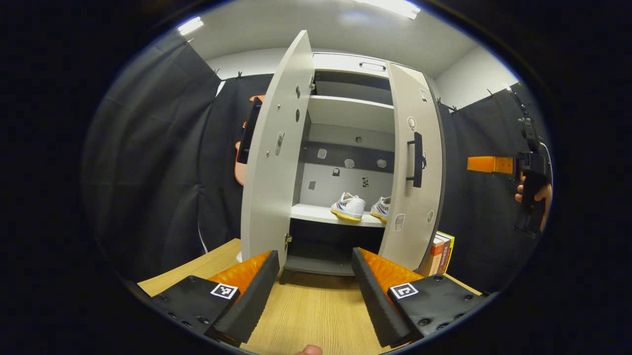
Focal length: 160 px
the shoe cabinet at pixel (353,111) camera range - 23 in
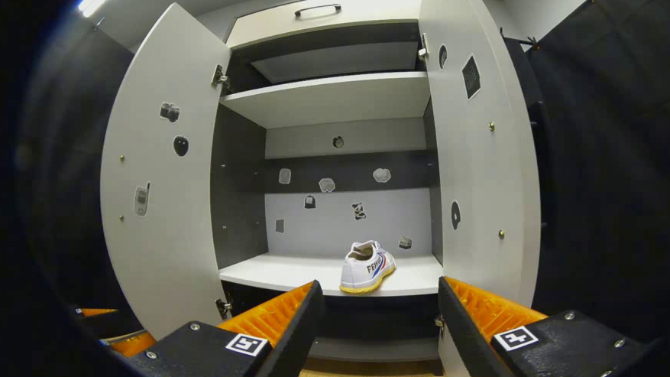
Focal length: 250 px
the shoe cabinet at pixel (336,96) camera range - 21 in
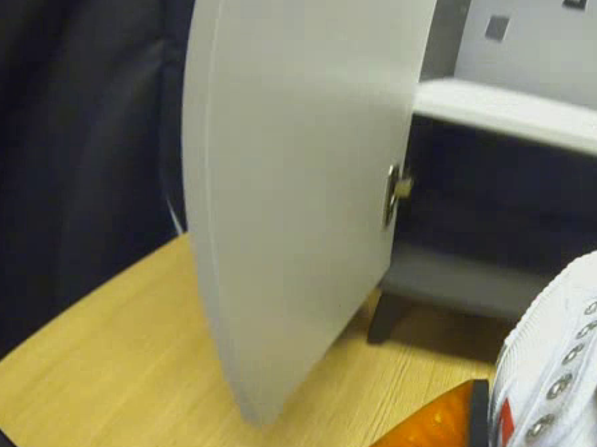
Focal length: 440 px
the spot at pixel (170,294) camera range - 23 in
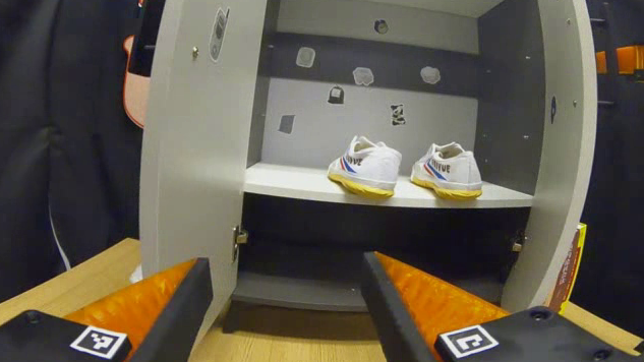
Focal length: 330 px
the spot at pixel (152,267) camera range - 8 in
